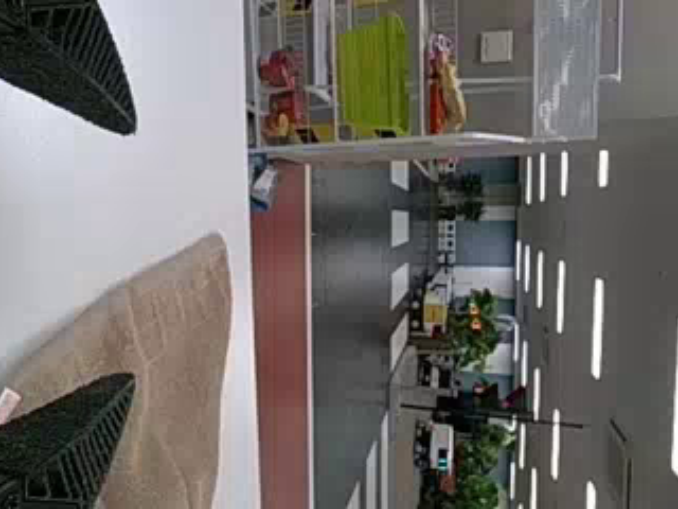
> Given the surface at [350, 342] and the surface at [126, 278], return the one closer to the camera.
the surface at [126, 278]
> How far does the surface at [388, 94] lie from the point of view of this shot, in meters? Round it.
1.4 meters
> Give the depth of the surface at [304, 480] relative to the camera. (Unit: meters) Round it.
3.2 meters
